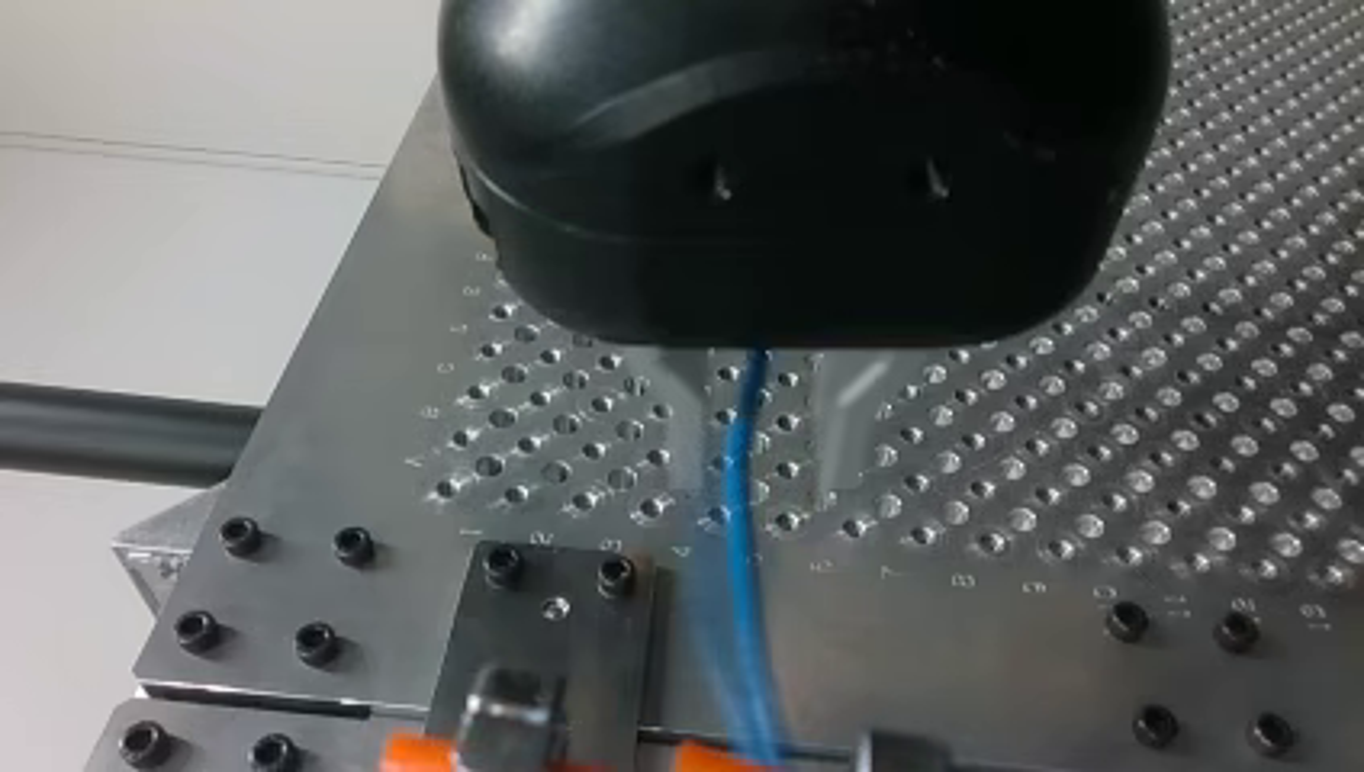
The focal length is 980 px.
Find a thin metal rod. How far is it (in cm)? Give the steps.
Pixel: (72, 432)
Opposite edges: (122, 477), (130, 397)
Apparent span = sqrt((130 - 122)^2 + (477 - 397)^2) = 80 px
Real span ≈ 2.7 cm
Depth = focal length * real span / apparent span = 980 * 2.7 / 80 = 33.1 cm
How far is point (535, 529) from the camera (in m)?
0.280
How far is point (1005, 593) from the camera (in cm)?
27.6
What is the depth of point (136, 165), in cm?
155.6
